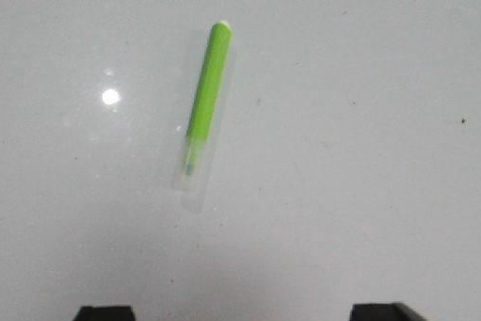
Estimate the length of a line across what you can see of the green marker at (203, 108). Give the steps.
True size: about 12.7 cm
Opposite edges: (186, 182), (224, 21)
Size in the image = sqrt((224 - 186)^2 + (182 - 21)^2) = 165 px
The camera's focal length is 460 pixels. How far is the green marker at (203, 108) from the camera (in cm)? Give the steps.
Depth = focal length * true size / size in the image = 460 * 12.7 / 165 = 35.4 cm
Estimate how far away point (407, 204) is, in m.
0.326
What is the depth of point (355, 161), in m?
0.335
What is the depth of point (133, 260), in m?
0.310
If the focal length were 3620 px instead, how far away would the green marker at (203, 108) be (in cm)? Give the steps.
Depth = focal length * true size / size in the image = 3620 * 12.7 / 165 = 278.6 cm
